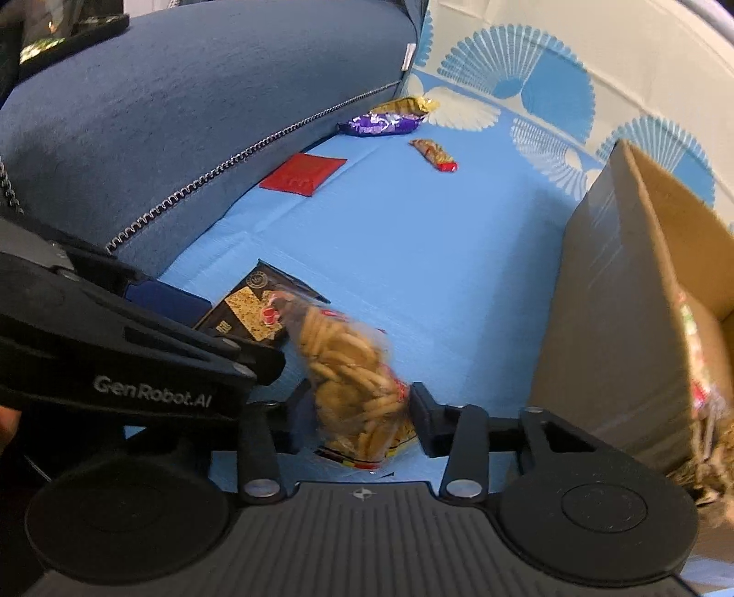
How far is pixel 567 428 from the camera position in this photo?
2.91 inches

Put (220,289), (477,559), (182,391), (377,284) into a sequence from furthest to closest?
1. (377,284)
2. (220,289)
3. (182,391)
4. (477,559)

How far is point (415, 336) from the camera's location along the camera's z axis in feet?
0.754

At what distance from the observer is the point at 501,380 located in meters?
0.219

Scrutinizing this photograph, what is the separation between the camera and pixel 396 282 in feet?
0.839

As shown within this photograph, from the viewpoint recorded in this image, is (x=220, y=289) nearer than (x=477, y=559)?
No

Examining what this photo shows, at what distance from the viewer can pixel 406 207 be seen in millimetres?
311

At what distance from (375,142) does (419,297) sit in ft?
0.769

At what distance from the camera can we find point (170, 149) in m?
0.190

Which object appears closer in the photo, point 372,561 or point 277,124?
point 372,561

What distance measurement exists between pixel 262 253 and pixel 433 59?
47.7 centimetres

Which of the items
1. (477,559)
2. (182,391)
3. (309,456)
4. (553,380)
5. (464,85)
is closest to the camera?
(477,559)

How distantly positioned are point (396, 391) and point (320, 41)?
0.343 meters

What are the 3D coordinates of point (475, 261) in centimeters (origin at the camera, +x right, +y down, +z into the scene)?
(9.6, -4.0, 28.3)

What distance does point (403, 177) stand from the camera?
0.342 meters

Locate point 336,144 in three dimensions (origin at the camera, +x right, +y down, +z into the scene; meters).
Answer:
(-0.032, -0.193, 0.371)

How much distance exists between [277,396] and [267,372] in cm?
2.7

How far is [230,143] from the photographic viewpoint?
241 millimetres

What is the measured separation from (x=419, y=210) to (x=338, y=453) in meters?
0.242

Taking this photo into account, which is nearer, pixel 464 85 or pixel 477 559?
pixel 477 559

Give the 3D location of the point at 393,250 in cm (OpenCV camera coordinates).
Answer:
(2.5, -4.7, 27.5)

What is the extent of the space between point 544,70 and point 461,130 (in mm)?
195

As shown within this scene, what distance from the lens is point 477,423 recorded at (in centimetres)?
8.5
